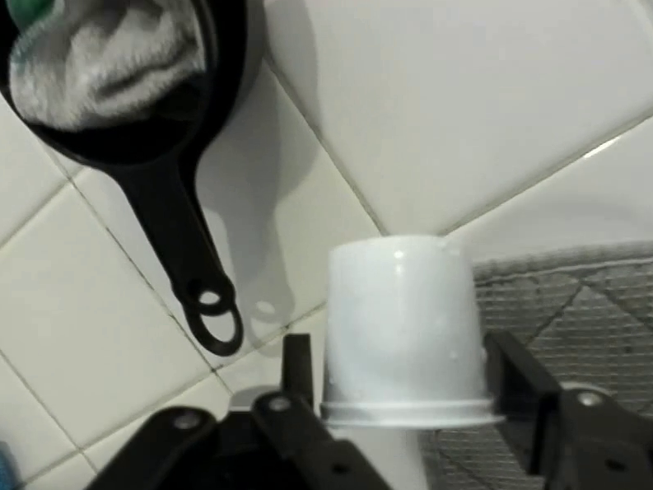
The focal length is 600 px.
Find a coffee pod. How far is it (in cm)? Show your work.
Position in the image: (408, 333)
Edges: (398, 236), (410, 427)
Size in pixels = sqrt((410 - 398)**2 + (427 - 236)**2) = 191 px
True size ~ 5.0 cm
Depth = focal length * true size / size in pixels = 600 * 5.0 / 191 = 15.7 cm
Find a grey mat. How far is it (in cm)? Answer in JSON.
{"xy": [650, 348], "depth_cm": 21.9}
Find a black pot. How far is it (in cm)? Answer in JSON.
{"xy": [147, 151], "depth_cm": 19.6}
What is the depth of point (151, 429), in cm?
11.5
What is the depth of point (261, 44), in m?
0.22
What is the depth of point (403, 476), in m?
0.28
